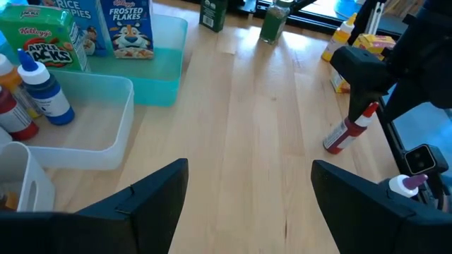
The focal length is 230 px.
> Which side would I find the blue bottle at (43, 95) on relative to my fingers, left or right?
left
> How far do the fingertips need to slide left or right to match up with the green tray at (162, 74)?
5.5 inches left
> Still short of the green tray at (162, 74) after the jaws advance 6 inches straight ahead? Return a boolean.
true
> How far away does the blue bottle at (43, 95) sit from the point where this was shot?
11.5 inches
